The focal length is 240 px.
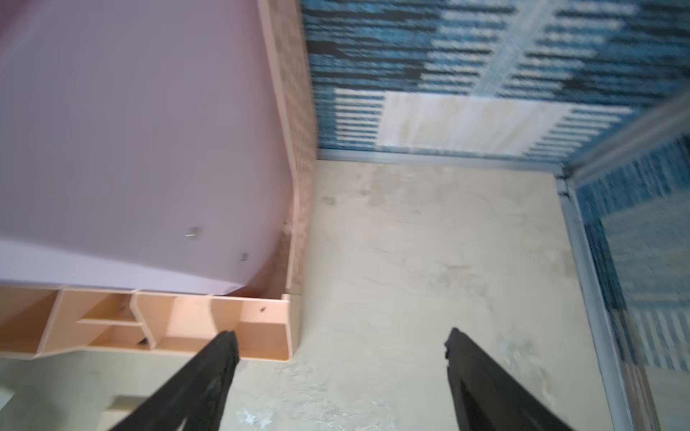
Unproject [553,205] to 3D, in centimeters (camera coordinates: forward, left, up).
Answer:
(38.6, -34.0, 1.2)

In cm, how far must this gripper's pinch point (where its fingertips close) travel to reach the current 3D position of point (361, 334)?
25.7

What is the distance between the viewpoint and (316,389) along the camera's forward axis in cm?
31.0

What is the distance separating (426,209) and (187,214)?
1.070 ft

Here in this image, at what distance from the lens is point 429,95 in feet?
1.084

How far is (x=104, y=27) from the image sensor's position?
9.7 cm

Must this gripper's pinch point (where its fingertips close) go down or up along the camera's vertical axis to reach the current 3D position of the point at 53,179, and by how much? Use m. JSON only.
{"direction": "up", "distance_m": 0.063}

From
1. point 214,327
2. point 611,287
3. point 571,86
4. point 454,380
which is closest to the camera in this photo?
point 454,380

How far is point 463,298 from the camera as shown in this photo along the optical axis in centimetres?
34.4

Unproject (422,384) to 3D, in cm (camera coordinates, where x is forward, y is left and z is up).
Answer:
(31.1, -10.5, -20.4)

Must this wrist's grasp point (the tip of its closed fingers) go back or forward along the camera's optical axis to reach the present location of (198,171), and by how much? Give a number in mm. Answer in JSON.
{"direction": "forward", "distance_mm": 69}

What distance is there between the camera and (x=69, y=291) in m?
0.262

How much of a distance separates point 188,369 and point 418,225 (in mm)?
348

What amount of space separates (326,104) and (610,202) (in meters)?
0.467

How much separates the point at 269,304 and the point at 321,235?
11.6 cm

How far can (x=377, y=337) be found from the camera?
1.079 ft

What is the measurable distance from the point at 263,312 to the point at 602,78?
0.503 m

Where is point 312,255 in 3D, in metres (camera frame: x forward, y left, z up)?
(0.363, 0.044, -0.058)

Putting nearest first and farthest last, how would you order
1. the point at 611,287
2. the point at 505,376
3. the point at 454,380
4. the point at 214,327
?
the point at 505,376, the point at 454,380, the point at 214,327, the point at 611,287

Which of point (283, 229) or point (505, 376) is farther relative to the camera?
point (283, 229)

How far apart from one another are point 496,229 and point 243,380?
0.414 metres

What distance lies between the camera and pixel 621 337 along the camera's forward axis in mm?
357

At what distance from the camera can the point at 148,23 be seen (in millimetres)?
113

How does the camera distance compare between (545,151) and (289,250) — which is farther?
(545,151)

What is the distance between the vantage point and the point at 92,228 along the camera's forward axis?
0.107 meters

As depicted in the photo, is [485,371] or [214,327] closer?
[485,371]

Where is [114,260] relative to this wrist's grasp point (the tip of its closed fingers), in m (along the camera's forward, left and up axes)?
(0.025, 0.113, 0.029)
